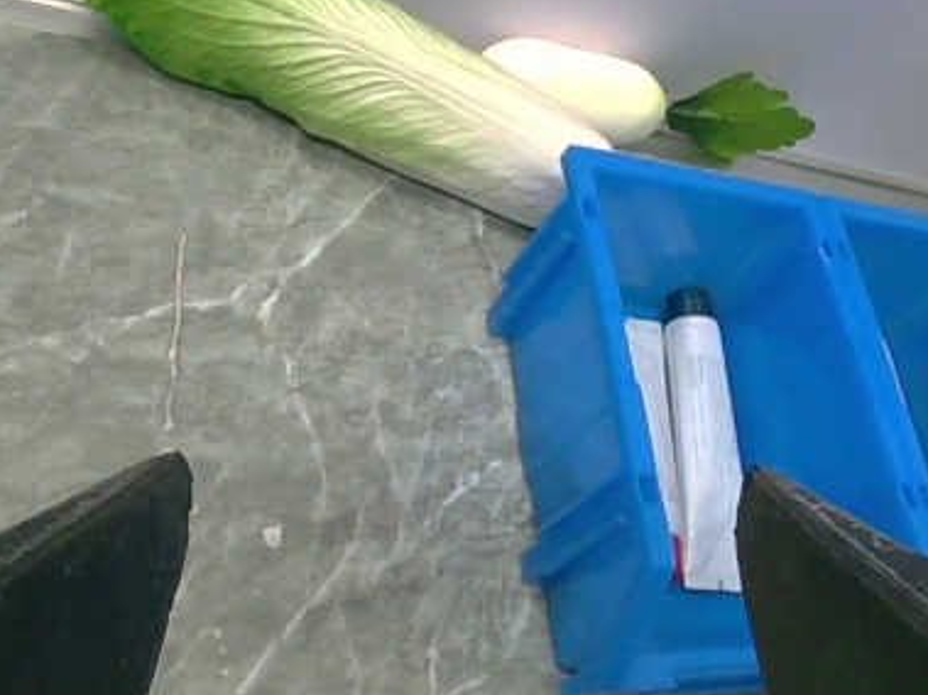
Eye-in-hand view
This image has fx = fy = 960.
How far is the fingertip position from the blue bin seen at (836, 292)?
roughly 379 mm

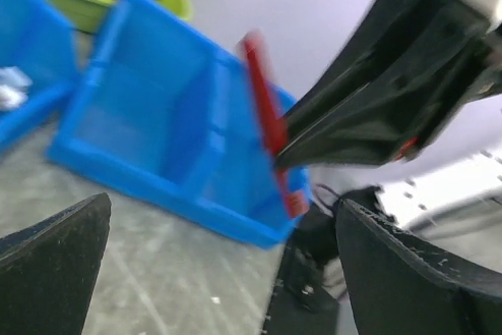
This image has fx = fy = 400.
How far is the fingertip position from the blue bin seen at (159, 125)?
roughly 436 mm

